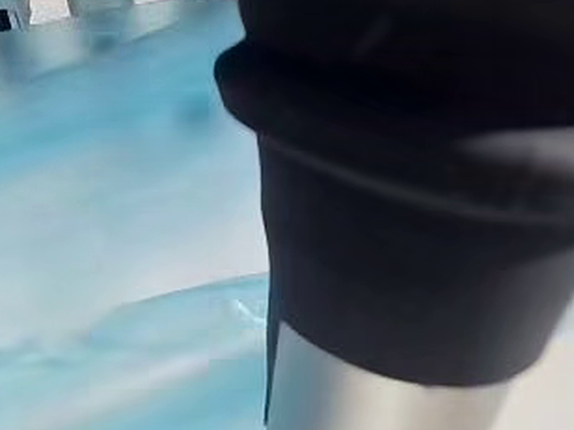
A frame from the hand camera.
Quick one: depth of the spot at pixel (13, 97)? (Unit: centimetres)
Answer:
11.1 cm
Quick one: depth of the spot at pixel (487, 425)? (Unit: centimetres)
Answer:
7.6 cm
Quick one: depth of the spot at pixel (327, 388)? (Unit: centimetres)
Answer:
6.4 cm
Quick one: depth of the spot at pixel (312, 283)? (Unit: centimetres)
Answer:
5.9 cm
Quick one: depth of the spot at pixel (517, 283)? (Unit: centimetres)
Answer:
5.6 cm
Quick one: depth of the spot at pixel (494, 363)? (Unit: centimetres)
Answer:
6.4 cm
